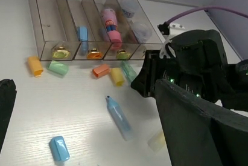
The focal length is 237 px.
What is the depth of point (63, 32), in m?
0.595
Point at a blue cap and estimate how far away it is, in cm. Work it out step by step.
Location: (59, 148)
Edge pixels: (54, 136), (63, 162)
Size in pixels = sqrt((63 - 54)**2 + (162 - 136)**2) = 28 px
Actual size ~ 4.4 cm
Depth = focal length * actual size / size in pixels = 237 * 4.4 / 28 = 37.2 cm
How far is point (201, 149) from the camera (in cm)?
8.9
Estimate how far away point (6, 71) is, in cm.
47.0
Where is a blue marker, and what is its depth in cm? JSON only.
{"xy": [119, 117], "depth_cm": 48.7}
